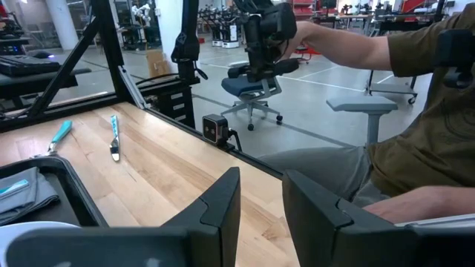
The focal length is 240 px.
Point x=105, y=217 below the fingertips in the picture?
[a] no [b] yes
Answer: [b] yes
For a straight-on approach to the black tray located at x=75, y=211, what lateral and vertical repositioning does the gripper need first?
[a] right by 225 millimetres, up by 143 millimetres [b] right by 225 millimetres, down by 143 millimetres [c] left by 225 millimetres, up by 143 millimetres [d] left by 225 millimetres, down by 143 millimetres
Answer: [d] left by 225 millimetres, down by 143 millimetres
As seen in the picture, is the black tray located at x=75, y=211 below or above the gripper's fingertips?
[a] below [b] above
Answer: [a] below
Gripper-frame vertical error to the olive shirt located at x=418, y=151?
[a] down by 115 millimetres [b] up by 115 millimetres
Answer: [a] down by 115 millimetres
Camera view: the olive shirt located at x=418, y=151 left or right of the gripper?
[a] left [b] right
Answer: [b] right
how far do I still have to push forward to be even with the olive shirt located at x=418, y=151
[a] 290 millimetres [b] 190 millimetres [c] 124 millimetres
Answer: [a] 290 millimetres
